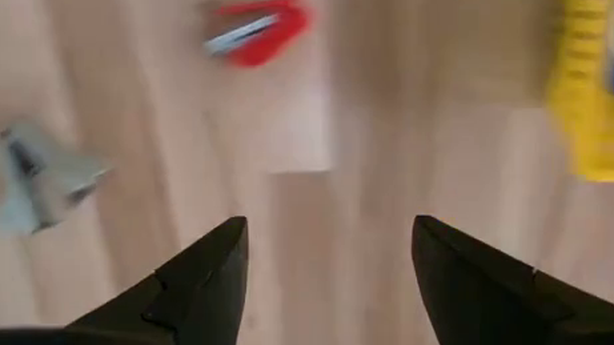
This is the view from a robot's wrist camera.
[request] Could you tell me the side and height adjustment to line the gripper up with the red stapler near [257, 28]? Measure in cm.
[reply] left 2.8 cm, up 4.3 cm
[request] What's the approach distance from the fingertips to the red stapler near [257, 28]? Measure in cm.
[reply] 11.4 cm
